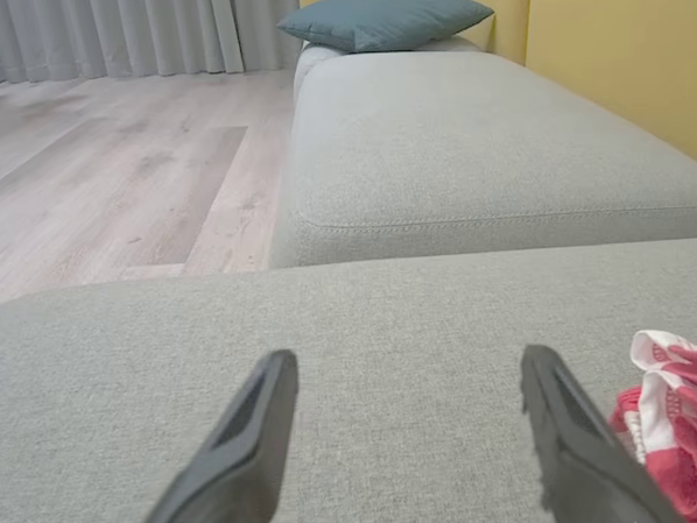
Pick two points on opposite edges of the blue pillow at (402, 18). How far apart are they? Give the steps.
Actual size ≈ 65.0 cm
Edge pixels: (278, 24), (492, 14)
Apparent size = √((492 − 278)² + (24 − 14)²) = 214 px
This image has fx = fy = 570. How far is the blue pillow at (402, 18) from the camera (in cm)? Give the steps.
Distance = focal length × actual size / apparent size = 570 × 65.0 / 214 = 173.1 cm
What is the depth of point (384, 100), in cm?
95.2
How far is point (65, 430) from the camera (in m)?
0.285
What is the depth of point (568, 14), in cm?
124.1
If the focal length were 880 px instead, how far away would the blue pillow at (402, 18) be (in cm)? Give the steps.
Distance = focal length × actual size / apparent size = 880 × 65.0 / 214 = 267.3 cm
